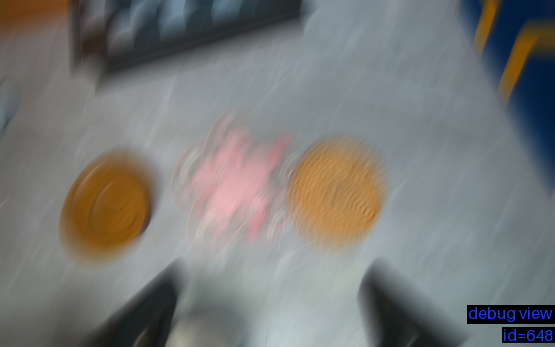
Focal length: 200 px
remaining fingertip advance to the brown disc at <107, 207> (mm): 138
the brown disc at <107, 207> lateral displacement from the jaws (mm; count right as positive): -201
